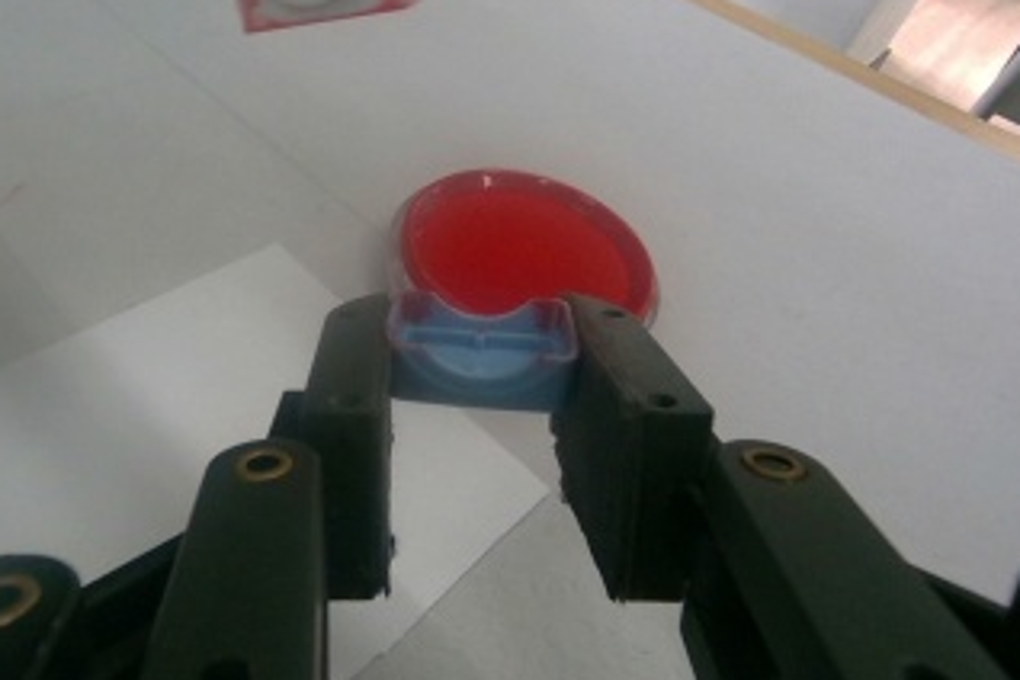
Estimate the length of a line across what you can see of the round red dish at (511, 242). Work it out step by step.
Physical size ≈ 7.4 cm
Edges: (398, 238), (642, 247)
Size in the image = √((642 - 398)² + (247 - 238)²) = 244 px
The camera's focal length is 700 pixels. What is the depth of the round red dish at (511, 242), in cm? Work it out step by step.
Distance = focal length × physical size / size in the image = 700 × 7.4 / 244 = 21.2 cm
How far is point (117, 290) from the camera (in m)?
0.19
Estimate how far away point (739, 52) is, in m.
0.36
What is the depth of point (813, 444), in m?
0.19
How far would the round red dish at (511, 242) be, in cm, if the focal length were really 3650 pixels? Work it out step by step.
Distance = focal length × physical size / size in the image = 3650 × 7.4 / 244 = 110.7 cm
